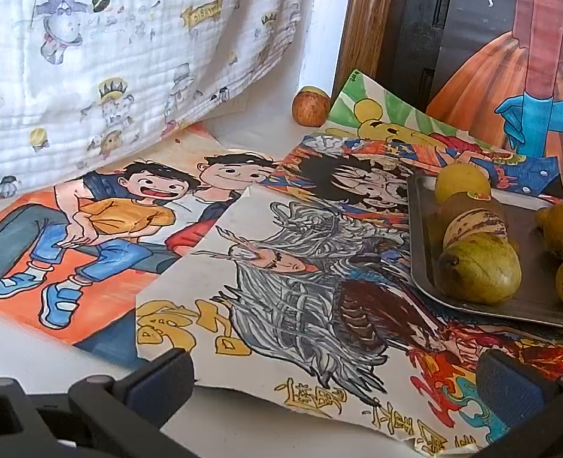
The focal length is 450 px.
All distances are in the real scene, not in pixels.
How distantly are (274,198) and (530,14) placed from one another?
0.82 meters

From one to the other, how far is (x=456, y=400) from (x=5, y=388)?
20.0cm

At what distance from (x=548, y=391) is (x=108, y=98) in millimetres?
346

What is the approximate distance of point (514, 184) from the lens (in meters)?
0.53

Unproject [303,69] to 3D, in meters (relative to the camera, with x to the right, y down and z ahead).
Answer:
(0.037, -0.308, 0.818)

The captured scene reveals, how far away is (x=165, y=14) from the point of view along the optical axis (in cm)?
35.8

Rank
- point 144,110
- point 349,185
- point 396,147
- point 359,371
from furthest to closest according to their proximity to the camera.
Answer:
point 396,147 → point 349,185 → point 144,110 → point 359,371

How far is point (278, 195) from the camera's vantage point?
40.7 cm

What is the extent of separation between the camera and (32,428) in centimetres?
6.7

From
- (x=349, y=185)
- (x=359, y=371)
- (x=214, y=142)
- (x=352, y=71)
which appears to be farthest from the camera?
(x=352, y=71)

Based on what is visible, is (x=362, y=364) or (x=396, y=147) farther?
(x=396, y=147)

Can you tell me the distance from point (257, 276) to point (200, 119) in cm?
30.7

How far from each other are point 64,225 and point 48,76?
4.28 inches

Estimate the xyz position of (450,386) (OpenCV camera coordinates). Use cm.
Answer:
(8.8, 8.3, 21.1)

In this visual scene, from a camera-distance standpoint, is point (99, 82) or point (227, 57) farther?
point (227, 57)

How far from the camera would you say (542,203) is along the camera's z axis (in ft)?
1.60

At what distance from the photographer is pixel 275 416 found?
0.587 feet

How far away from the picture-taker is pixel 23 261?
254 millimetres

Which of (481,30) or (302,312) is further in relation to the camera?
(481,30)

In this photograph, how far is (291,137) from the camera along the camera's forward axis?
650 mm

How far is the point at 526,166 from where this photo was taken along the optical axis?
21.72 inches

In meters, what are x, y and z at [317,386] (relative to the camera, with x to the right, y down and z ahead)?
(0.015, 0.069, 0.186)

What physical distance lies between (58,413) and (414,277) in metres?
0.25
